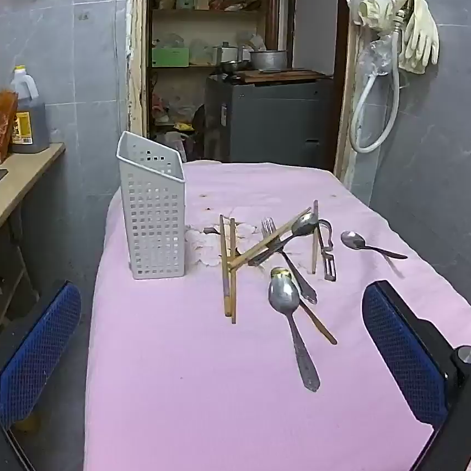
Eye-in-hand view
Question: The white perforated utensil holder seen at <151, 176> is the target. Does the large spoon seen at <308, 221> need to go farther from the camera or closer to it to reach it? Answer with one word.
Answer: closer

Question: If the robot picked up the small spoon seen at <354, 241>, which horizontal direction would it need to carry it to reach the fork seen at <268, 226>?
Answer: left

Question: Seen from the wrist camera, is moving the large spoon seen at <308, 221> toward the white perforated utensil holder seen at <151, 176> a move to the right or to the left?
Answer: left

